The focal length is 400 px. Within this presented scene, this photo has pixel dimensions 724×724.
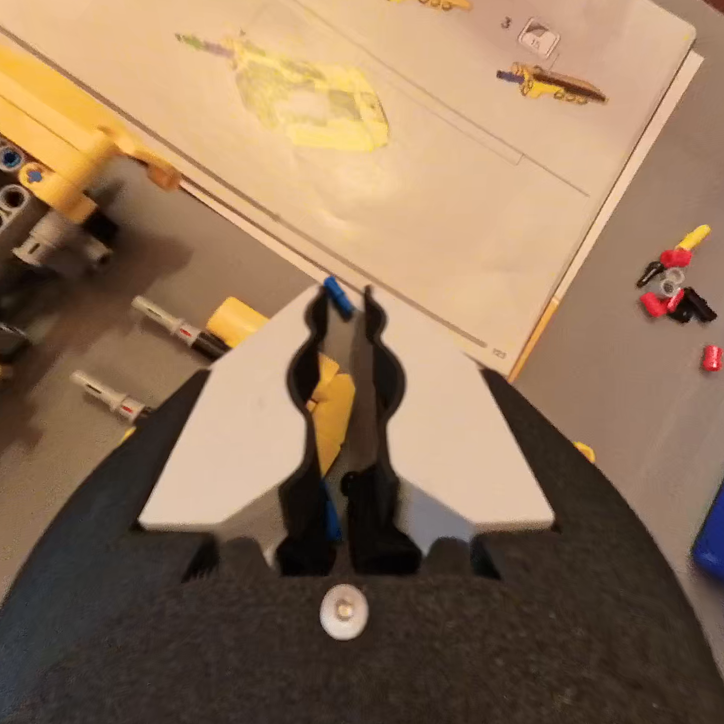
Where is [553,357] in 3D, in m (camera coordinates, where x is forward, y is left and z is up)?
(0.162, -0.075, 0.003)

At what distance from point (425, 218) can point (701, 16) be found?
0.17 meters

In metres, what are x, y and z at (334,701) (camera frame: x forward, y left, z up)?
(0.045, 0.003, -0.035)

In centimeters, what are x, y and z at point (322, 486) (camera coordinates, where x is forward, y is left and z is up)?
(14.6, 1.4, -4.3)

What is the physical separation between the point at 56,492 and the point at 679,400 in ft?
0.77

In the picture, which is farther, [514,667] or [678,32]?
[678,32]

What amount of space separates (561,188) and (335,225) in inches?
3.82

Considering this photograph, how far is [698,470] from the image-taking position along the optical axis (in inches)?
6.50

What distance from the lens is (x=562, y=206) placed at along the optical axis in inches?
6.55

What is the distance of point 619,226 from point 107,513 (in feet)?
0.65

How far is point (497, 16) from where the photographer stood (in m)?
0.17

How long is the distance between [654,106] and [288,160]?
164 millimetres

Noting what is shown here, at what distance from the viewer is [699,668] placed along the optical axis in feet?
0.17

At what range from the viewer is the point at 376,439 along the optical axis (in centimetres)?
15.2

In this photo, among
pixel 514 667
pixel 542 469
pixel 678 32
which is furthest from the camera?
pixel 678 32

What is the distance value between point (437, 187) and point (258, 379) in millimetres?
115

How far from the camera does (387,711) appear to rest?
45 mm

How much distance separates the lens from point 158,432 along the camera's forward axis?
0.260ft

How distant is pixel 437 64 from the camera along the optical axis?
0.16 meters

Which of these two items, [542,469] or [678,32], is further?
[678,32]

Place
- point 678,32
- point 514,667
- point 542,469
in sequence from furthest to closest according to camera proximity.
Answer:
point 678,32
point 542,469
point 514,667

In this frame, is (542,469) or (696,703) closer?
(696,703)

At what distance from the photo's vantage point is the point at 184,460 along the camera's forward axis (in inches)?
2.92
